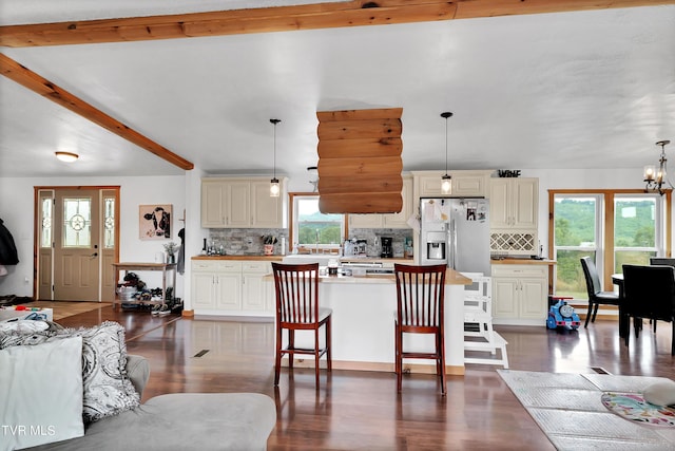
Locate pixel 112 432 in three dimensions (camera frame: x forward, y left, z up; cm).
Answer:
(145, 98, -90)

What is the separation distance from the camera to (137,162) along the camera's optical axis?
17.5 feet

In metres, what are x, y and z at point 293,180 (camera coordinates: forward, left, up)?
(5.97, 0.78, 0.81)

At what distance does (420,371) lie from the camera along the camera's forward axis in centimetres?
315

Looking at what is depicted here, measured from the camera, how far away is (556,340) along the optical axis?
4.09 metres

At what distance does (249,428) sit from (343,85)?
2415 millimetres

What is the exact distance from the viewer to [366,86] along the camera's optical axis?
2717 mm

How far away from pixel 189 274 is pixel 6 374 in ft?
13.5

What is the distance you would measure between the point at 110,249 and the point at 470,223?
628 centimetres

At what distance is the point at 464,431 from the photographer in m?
2.19

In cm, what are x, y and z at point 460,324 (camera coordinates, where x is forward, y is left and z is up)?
(313, -115, -93)

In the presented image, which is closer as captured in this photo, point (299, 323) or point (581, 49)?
point (581, 49)

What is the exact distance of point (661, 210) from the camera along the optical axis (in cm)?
529

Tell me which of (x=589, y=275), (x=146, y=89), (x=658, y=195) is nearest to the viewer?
(x=146, y=89)

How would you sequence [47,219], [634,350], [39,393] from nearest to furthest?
[39,393] → [634,350] → [47,219]

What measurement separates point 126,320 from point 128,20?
4414 millimetres

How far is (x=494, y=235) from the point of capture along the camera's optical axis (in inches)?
204

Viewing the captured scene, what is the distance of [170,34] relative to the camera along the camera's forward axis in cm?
199

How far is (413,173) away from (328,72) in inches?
117

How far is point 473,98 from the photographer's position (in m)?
2.92

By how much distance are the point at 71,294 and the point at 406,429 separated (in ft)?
22.1

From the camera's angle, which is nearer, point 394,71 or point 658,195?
point 394,71
